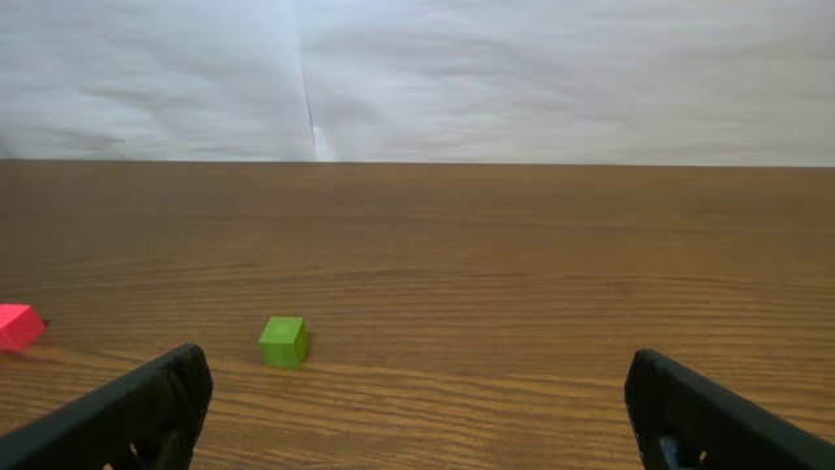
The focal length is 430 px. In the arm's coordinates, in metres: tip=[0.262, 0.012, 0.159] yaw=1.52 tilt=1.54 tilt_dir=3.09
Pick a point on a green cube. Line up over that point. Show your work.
Green cube: pixel (285, 341)
Spot straight below the gripper: below the picture
Offset right in the picture ~ -0.102 m
Offset up in the picture ~ 0.157 m
Picture right, in the arm's axes = (cos(yaw), sin(yaw)) = (cos(1.52), sin(1.52)) = (0.051, 0.999)
Picture up, in the arm's axes = (-sin(yaw), cos(yaw)) = (-0.999, 0.051)
Move = offset right * picture right + offset up * picture up = -0.102 * (0.051, 0.999) + 0.157 * (-0.999, 0.051) = (-0.162, -0.094) m
Goal = tip + move = (0.262, 0.012) + (-0.162, -0.094) = (0.100, -0.082) m
Distance to move = sqrt((-0.162)**2 + (-0.094)**2) = 0.187 m
Lined up before moving (within 0.02 m)? 0.187 >= 0.02, so no
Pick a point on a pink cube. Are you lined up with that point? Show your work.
Pink cube: pixel (21, 324)
Spot straight below the gripper: below the picture
Offset right in the picture ~ -0.330 m
Offset up in the picture ~ 0.186 m
Picture right, in the arm's axes = (cos(yaw), sin(yaw)) = (cos(1.52), sin(1.52)) = (0.051, 0.999)
Picture up, in the arm's axes = (-sin(yaw), cos(yaw)) = (-0.999, 0.051)
Move = offset right * picture right + offset up * picture up = -0.330 * (0.051, 0.999) + 0.186 * (-0.999, 0.051) = (-0.203, -0.320) m
Goal = tip + move = (0.262, 0.012) + (-0.203, -0.320) = (0.059, -0.308) m
Distance to move = sqrt((-0.203)**2 + (-0.320)**2) = 0.379 m
Lined up (within 0.02 m)? 0.379 >= 0.02, so no
